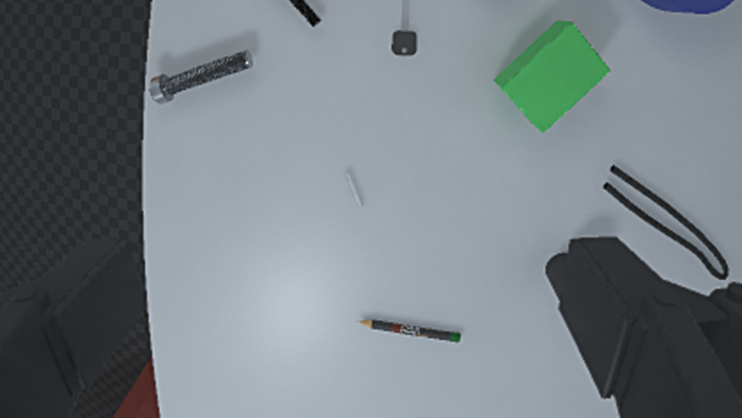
[request] on the wrist cam picture how far up or down is the key at (x=404, y=34) from where the fingers aim
[reply] Up by 31 mm.
[request] Give the fingertip-relative position of the block at (x=551, y=75), gripper frame.
[reply] Right by 130 mm; up by 7 mm; forward by 278 mm.
[request] In the end effector's frame, what's the up/down move from the current aim to the bolt at (x=197, y=77)?
[reply] Up by 3 mm.
[request] relative position of the pencil at (x=411, y=330) wrt fingertips in gripper coords
[reply] Right by 32 mm; down by 241 mm; forward by 309 mm.
[request] For the bolt at (x=197, y=77), what's the left/right correction for the gripper?
[reply] Left by 147 mm.
